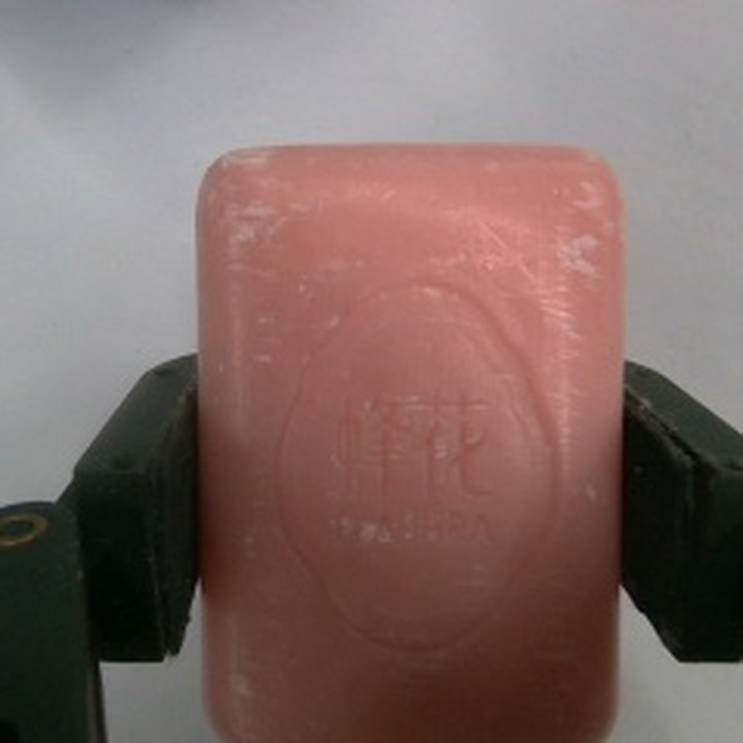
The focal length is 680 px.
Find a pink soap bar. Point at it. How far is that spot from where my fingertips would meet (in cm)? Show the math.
Where the fingertips would meet: pixel (395, 410), depth ≈ 11.2 cm
Pink soap bar: pixel (410, 267), depth ≈ 7.6 cm
Ahead = object depth − fingertip depth = 7.6 − 11.2 = -3.6 cm
Right of the fingertips ≈ -0.1 cm
Down from the fingertips ≈ -1.8 cm
Distance = √(ahead² + right² + down²) = √((-3.6)² + (-0.1)² + (-1.8)²) = 4.0 cm
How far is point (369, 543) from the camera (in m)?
0.078
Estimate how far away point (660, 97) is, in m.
0.138
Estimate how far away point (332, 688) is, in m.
0.079
